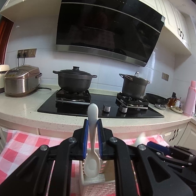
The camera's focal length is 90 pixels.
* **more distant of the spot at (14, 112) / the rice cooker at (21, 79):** The rice cooker at (21, 79).
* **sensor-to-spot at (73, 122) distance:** 14 inches.
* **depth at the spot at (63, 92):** 21 inches.
